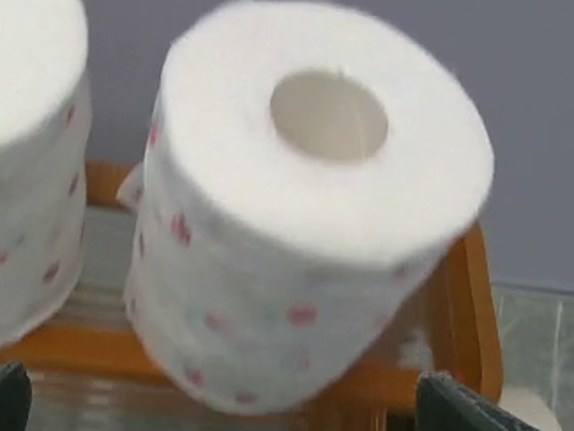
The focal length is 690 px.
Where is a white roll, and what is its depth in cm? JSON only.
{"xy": [313, 173], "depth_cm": 19.8}
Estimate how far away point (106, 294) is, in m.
0.316
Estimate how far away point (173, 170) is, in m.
0.198
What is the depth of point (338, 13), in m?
0.232
